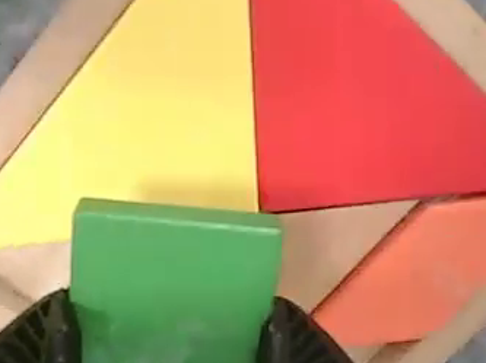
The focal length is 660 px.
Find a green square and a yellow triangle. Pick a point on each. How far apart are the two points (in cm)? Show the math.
Green square: at (174, 296), depth ≈ 12.4 cm
Yellow triangle: at (148, 114), depth ≈ 14.6 cm
Offset in the image plane ≈ 3.8 cm
Depth offset = 14.6 − 12.4 = 2.2 cm
Distance = √(offset in the image plane² + depth offset²) = √(3.8² + 2.2²) = 4.4 cm
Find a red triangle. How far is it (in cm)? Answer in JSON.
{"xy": [352, 83], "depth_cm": 14.8}
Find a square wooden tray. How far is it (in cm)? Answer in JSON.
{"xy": [28, 80], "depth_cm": 14.2}
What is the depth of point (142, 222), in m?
0.120
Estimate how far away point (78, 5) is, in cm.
13.8
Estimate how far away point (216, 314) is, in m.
0.125
